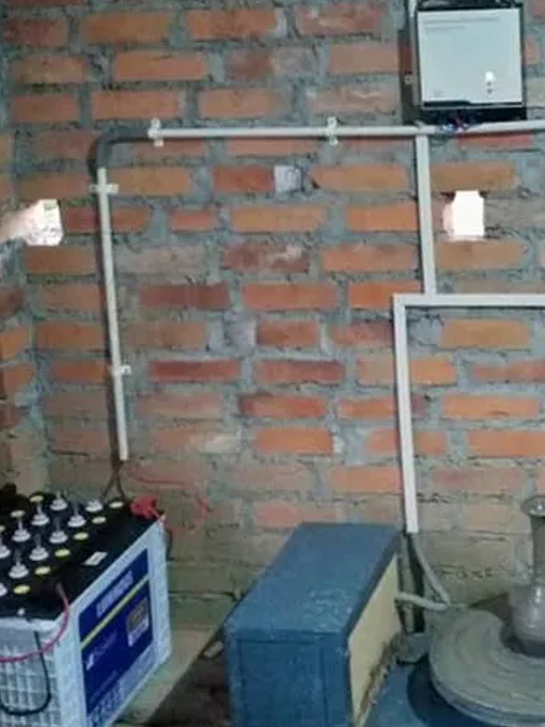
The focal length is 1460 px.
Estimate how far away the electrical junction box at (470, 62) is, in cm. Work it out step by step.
Edge pixels: (474, 9), (475, 116)
Physical size ≈ 20.0 cm
Size in pixels = √((475 − 474)² + (116 − 9)²) = 107 px
Depth = focal length × physical size / size in pixels = 1460 × 20.0 / 107 = 272.9 cm
